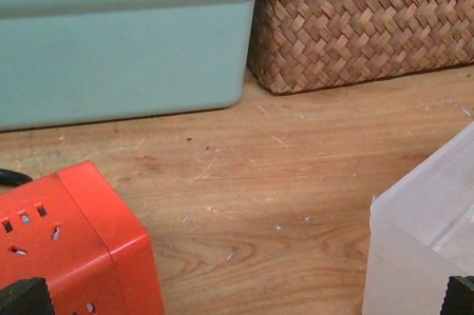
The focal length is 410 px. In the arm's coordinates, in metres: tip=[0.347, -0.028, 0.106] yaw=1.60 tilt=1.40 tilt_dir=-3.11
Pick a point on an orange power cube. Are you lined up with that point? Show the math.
Orange power cube: pixel (68, 268)
Where the gripper would land if lowered vertically: below the image
Gap right in the image ≈ -0.061 m
Gap up in the image ≈ 0.033 m
Image right, in the arm's axes = (cos(yaw), sin(yaw)) = (cos(1.60), sin(1.60)) = (-0.029, 1.000)
Image up, in the arm's axes = (-sin(yaw), cos(yaw)) = (-1.000, -0.029)
Move = gap right · image right + gap up · image up = -0.061 · (-0.029, 1.000) + 0.033 · (-1.000, -0.029) = (-0.031, -0.062) m
Goal = tip + move = (0.347, -0.028) + (-0.031, -0.062) = (0.316, -0.090) m
Distance to move = √((-0.031)² + (-0.062)²) = 0.069 m
Lined up (within 0.02 m)? 0.069 ≥ 0.02, so no
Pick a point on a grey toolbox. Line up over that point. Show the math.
Grey toolbox: pixel (78, 12)
Where the gripper would land if lowered vertically: below the image
Gap right in the image ≈ -0.101 m
Gap up in the image ≈ 0.188 m
Image right, in the arm's axes = (cos(yaw), sin(yaw)) = (cos(1.60), sin(1.60)) = (-0.029, 1.000)
Image up, in the arm's axes = (-sin(yaw), cos(yaw)) = (-1.000, -0.029)
Move = gap right · image right + gap up · image up = -0.101 · (-0.029, 1.000) + 0.188 · (-1.000, -0.029) = (-0.185, -0.106) m
Goal = tip + move = (0.347, -0.028) + (-0.185, -0.106) = (0.162, -0.134) m
Distance to move = √((-0.185)² + (-0.106)²) = 0.213 m
Lined up before moving (within 0.02 m)? 0.213 ≥ 0.02, so no
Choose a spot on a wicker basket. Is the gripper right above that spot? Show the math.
Wicker basket: pixel (394, 21)
Where the gripper would land if lowered vertically: below the image
Gap right in the image ≈ 0.118 m
Gap up in the image ≈ 0.270 m
Image right, in the arm's axes = (cos(yaw), sin(yaw)) = (cos(1.60), sin(1.60)) = (-0.029, 1.000)
Image up, in the arm's axes = (-sin(yaw), cos(yaw)) = (-1.000, -0.029)
Move = gap right · image right + gap up · image up = 0.118 · (-0.029, 1.000) + 0.270 · (-1.000, -0.029) = (-0.273, 0.110) m
Goal = tip + move = (0.347, -0.028) + (-0.273, 0.110) = (0.074, 0.082) m
Distance to move = √((-0.273)² + 0.110²) = 0.294 m
Lined up (within 0.02 m)? 0.294 ≥ 0.02, so no
